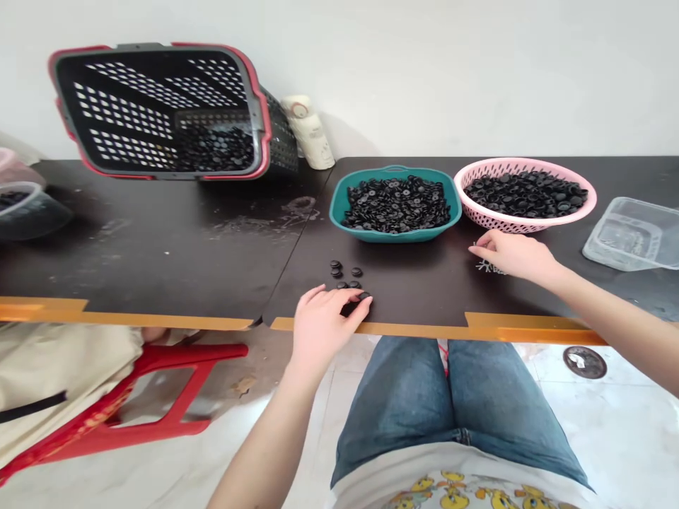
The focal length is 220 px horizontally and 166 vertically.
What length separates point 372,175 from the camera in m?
0.440

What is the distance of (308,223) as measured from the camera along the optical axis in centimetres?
49.2

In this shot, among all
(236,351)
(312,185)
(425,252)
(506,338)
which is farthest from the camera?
(236,351)

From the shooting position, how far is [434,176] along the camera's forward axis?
401 millimetres

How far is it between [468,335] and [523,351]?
2.457 ft

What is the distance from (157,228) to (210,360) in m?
0.696

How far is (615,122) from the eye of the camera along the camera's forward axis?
39.5cm

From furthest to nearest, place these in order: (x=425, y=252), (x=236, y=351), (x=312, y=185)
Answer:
(x=236, y=351) → (x=312, y=185) → (x=425, y=252)

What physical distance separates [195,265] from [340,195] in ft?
1.041

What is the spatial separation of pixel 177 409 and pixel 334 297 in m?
1.020

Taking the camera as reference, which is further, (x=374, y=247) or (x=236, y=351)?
(x=236, y=351)

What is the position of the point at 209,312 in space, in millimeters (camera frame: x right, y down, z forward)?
(-193, 121, 415)

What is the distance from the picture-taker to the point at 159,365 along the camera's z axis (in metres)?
0.757

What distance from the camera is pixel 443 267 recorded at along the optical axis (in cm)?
35.4

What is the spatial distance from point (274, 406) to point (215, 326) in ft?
0.576

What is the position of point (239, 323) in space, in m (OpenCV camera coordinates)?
(-0.140, 0.136, 0.382)

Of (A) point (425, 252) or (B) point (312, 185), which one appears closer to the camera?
(A) point (425, 252)

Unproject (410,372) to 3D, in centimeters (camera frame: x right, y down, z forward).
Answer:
(13.4, 29.8, 40.5)

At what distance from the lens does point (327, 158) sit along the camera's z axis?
23.03 inches

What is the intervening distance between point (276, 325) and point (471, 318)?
28.6 cm

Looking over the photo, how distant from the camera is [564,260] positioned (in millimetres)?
307

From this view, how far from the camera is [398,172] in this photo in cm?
42.8
